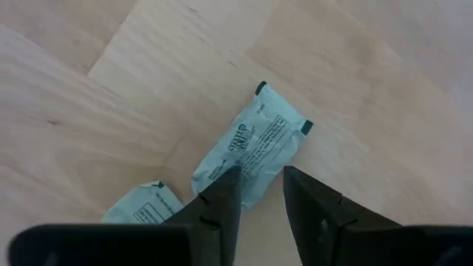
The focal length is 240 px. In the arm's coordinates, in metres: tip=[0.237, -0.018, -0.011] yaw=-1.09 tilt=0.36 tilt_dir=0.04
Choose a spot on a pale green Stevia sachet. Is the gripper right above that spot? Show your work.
Pale green Stevia sachet: at (254, 144)
Going straight down, the gripper lands at: (261, 175)
Error right in the image ≈ -0.005 m
Error up in the image ≈ 0.014 m
Image right, in the arm's axes = (cos(yaw), sin(yaw)) = (cos(-1.09), sin(-1.09)) = (0.462, -0.887)
Image up, in the arm's axes = (-sin(yaw), cos(yaw)) = (0.887, 0.462)
Move = error right · image right + error up · image up = -0.005 · (0.462, -0.887) + 0.014 · (0.887, 0.462) = (0.010, 0.011) m
Target = tip + move = (0.237, -0.018) + (0.010, 0.011) = (0.247, -0.007) m
Distance to move = √(0.010² + 0.011²) = 0.015 m
Lined up (within 0.02 m)? 0.015 < 0.02, so yes
